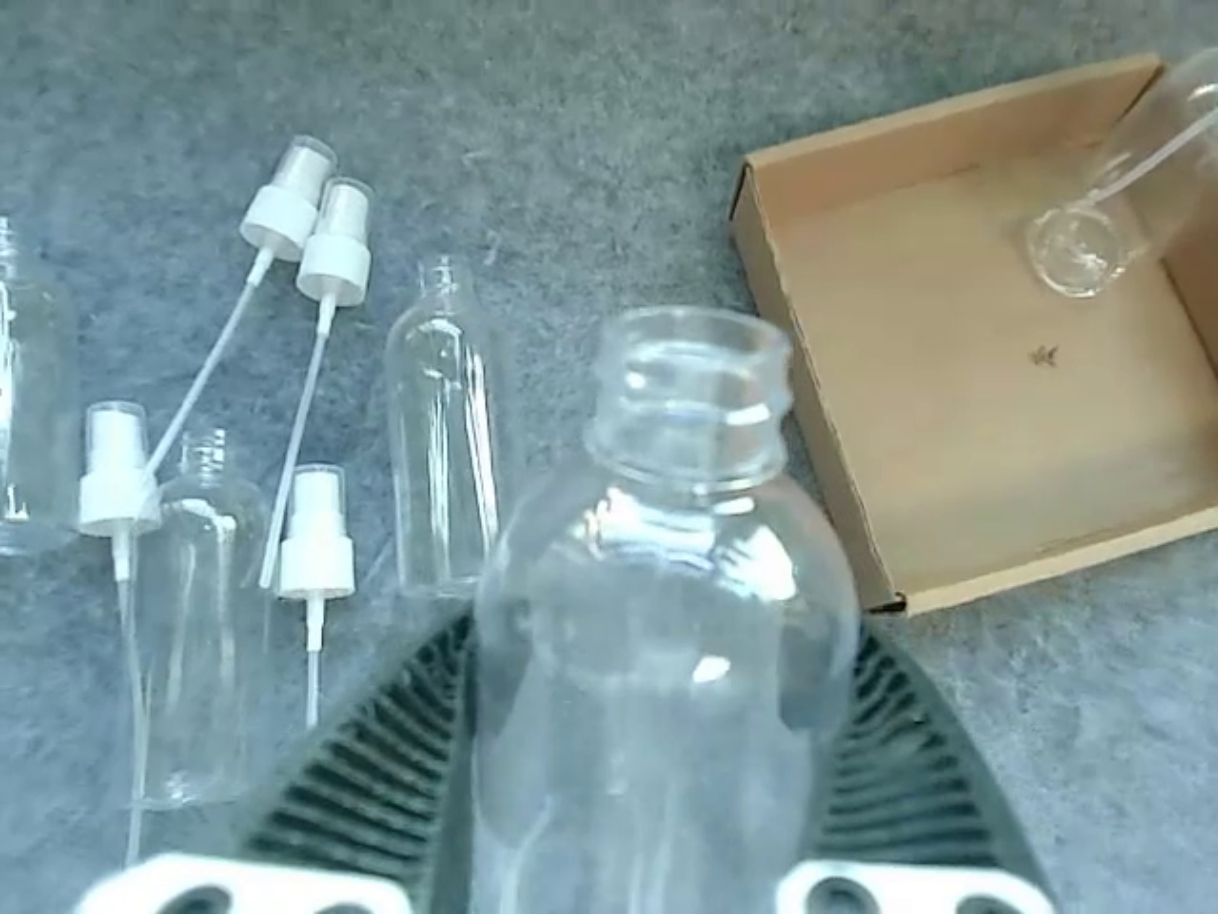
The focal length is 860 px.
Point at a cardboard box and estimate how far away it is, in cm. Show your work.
Pixel: (954, 381)
Endpoints: (963, 96), (1090, 565)
Span in the image = sqrt((1090 - 963)^2 + (565 - 96)^2) = 486 px
Actual span ≈ 15.5 cm
Distance from the camera = focal length * actual span / span in the image = 860 * 15.5 / 486 = 27.4 cm
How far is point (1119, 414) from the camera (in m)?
0.298
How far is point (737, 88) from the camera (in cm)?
33.3
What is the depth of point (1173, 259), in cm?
30.6
